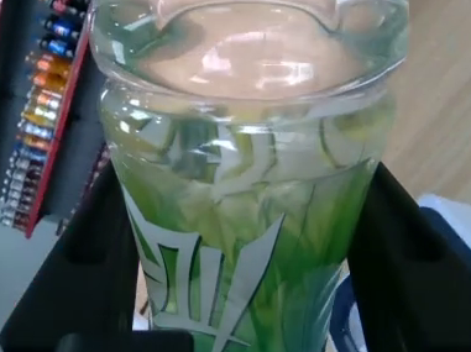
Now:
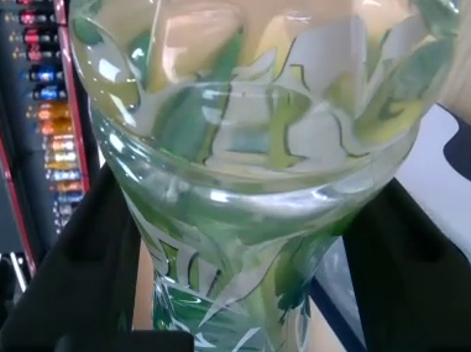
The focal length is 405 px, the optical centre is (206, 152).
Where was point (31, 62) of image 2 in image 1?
[53, 11]
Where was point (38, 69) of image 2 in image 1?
[56, 21]
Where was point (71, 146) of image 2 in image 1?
[55, 105]
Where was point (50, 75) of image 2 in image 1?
[65, 31]
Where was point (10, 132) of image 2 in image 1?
[2, 68]
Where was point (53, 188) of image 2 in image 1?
[20, 138]
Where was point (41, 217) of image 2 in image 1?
out of view
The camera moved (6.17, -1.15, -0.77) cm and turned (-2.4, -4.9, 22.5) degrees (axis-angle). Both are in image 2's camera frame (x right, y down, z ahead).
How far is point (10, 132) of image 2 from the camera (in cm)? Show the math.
In image 1: (2, 68)
Lens distortion: small
Without the rotation = (2, 68) rotated by (2.4, 4.9, -22.5) degrees = (23, 130)
Parallax in x = 23 - 10 = 13 px
Pixels from centre = 23 - 206 = -183 px
Depth = (focal length * move right - pixels from centre * move ahead) / parallax = (405 * 6.17 - (-183) * (-0.77)) / 13 = (2498.85 - 140.91) / 13 = 2357.94 / 13 = 181.4 cm
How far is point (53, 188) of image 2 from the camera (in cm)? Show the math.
In image 1: (20, 138)
Lens distortion: small
Without the rotation = (20, 138) rotated by (2.4, 4.9, -22.5) degrees = (65, 185)
Parallax in x = 65 - 53 = 12 px
Pixels from centre = 65 - 206 = -141 px
Depth = (focal length * move right - pixels from centre * move ahead) / parallax = (405 * 6.17 - (-141) * (-0.77)) / 12 = (2498.85 - 108.57) / 12 = 2390.28 / 12 = 199.2 cm
